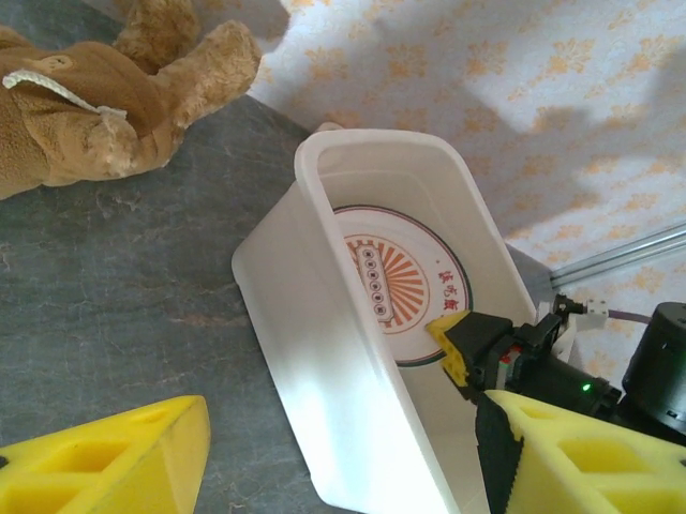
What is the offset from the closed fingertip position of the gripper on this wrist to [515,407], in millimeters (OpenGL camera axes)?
(33, 6, 14)

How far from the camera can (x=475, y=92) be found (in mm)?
537

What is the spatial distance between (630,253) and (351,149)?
74.1 cm

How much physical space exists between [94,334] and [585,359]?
2.875 feet

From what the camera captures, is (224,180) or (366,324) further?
(224,180)

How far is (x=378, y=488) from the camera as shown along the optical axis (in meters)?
0.323

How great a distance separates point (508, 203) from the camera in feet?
2.399

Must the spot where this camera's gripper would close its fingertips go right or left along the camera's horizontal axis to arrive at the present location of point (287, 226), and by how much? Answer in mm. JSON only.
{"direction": "left", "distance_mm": 42}

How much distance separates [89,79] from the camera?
312 millimetres

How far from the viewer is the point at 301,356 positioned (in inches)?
14.23

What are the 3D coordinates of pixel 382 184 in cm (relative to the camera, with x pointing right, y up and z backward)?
(4.8, 8.0, -45.8)

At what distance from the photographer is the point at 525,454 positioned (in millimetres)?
69

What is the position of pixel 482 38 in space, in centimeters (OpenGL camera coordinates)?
(16.4, 24.9, -47.2)

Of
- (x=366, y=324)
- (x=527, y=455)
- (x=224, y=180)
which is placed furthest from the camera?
(x=224, y=180)

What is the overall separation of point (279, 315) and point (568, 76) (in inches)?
17.81

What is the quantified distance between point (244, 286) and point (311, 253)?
122mm

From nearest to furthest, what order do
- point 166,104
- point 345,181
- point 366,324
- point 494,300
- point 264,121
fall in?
point 366,324 < point 166,104 < point 345,181 < point 494,300 < point 264,121

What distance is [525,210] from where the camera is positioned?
2.445ft

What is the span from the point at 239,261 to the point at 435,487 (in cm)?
26.4

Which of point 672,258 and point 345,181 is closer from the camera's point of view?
point 345,181

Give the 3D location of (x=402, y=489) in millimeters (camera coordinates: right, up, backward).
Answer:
(47, -167, -301)

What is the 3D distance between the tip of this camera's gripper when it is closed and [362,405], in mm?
230

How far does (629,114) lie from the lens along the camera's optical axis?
1.824ft

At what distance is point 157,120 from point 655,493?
0.375m

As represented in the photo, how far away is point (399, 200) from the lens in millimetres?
489

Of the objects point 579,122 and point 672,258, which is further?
point 672,258

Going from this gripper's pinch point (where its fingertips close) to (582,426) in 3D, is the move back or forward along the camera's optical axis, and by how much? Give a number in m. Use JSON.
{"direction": "back", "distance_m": 0.021}
